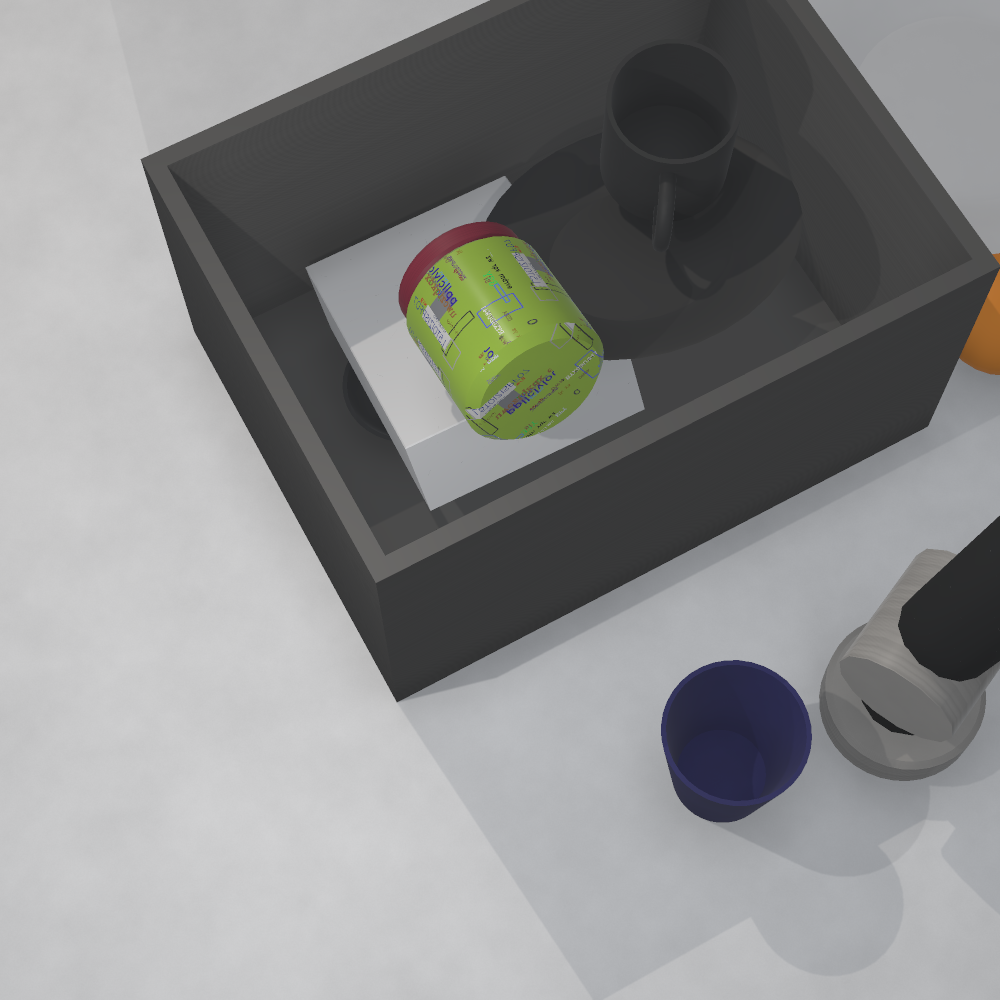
Seen from the camera, the cup located at (734, 739) lies at a depth of 4.2 ft.
Seen from the camera, the jar located at (499, 331) lies at a depth of 3.7 ft.
Seen from the camera, the spot at (176, 731) lies at a depth of 4.2 ft.
